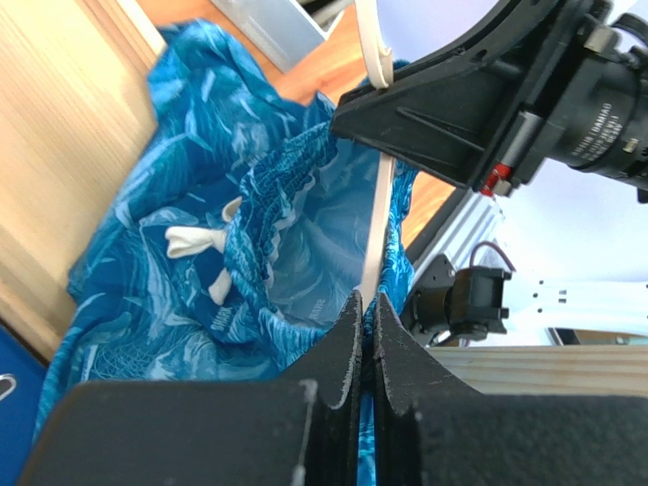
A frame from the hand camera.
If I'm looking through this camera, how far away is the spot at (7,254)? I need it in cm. about 37 cm
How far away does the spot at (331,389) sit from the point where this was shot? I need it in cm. about 7 cm
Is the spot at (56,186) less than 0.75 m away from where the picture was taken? yep
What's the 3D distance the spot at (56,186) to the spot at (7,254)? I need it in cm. about 7 cm
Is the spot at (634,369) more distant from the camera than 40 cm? nope
